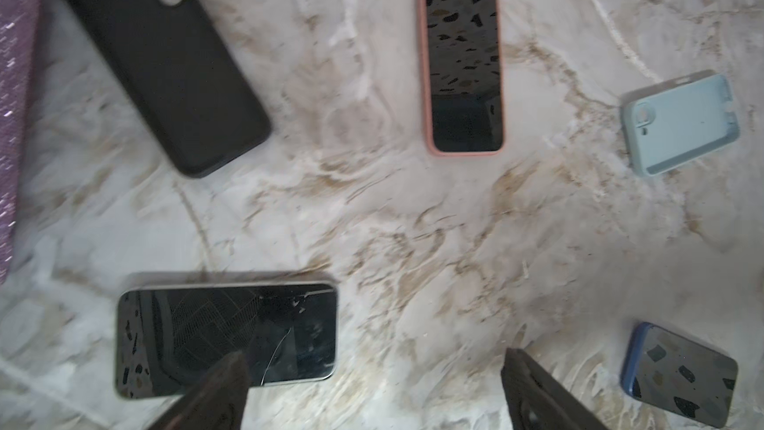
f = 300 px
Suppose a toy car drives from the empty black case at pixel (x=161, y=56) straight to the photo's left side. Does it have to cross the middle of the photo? no
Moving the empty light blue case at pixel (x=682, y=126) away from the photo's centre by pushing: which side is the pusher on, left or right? left
